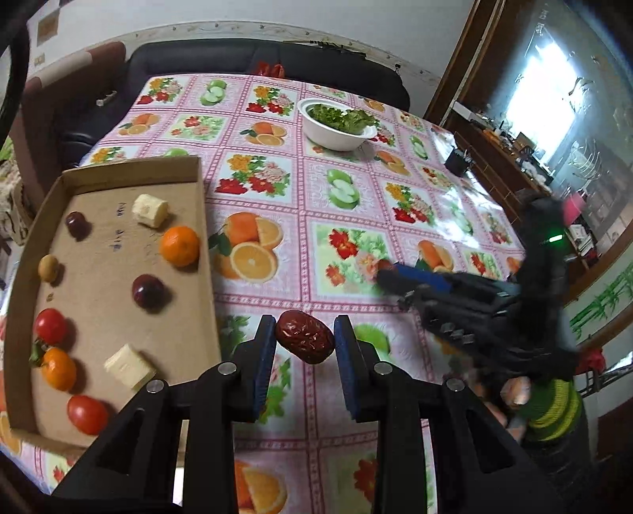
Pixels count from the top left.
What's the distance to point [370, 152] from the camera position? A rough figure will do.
Roughly 17 in.
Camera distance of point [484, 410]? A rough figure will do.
Roughly 2 in.
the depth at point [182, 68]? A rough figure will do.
Roughly 38 in.
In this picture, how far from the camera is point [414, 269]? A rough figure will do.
Roughly 8 in.
